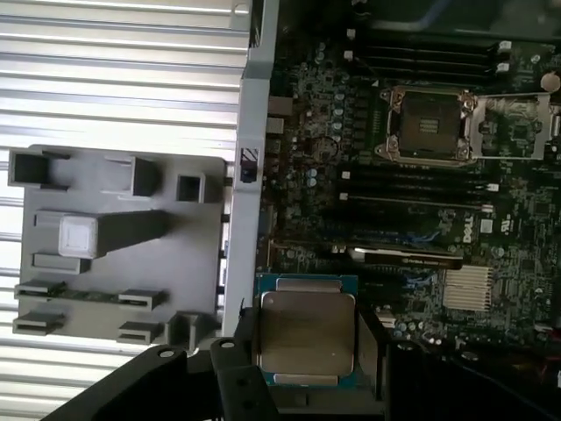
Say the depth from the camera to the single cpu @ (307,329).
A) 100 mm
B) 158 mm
B) 158 mm
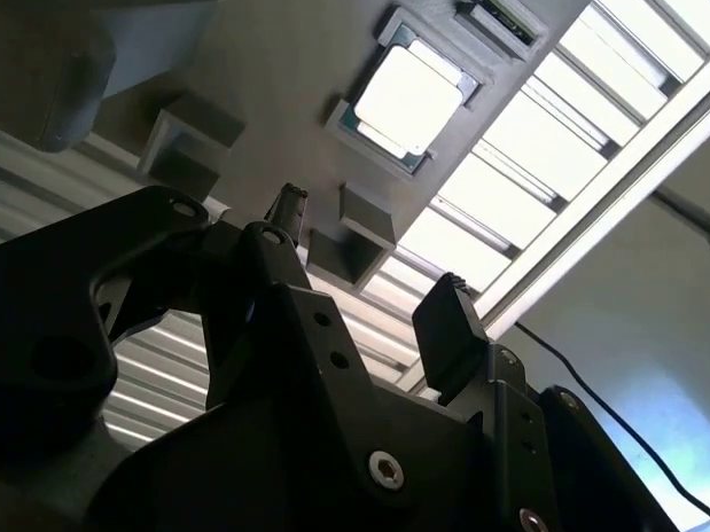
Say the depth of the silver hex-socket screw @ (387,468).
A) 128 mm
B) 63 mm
B) 63 mm
